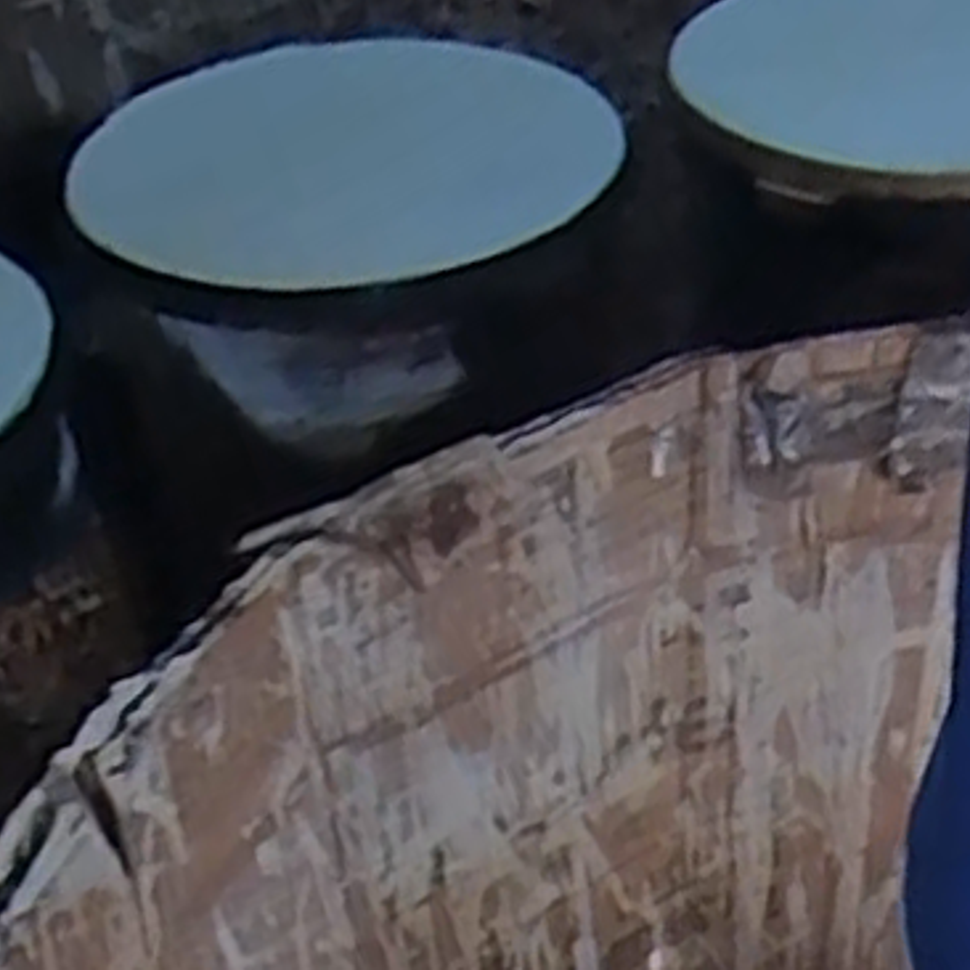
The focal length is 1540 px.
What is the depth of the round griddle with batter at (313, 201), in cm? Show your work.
Opposite edges: (62, 201), (628, 150)
True size ≈ 40.9 cm
Apparent size = √((628 - 62)² + (201 - 150)²) = 568 px
Depth = focal length · true size / apparent size = 1540 · 40.9 / 568 = 110.9 cm
